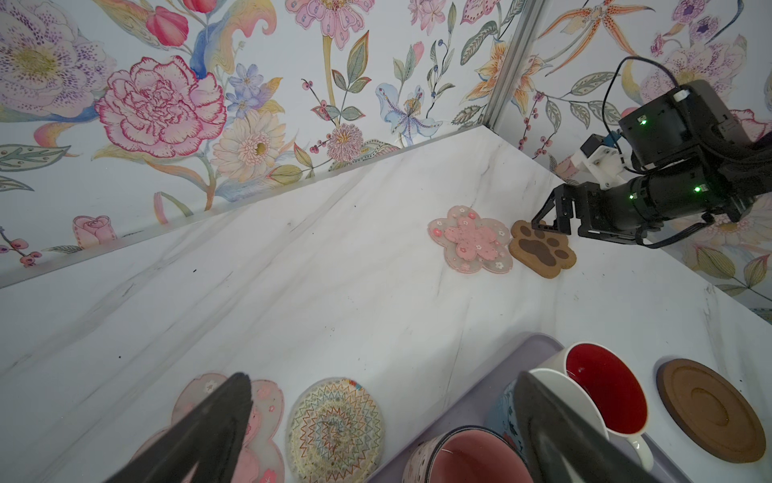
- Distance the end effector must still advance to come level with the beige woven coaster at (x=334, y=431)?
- 4.7 in
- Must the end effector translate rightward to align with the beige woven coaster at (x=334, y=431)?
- no
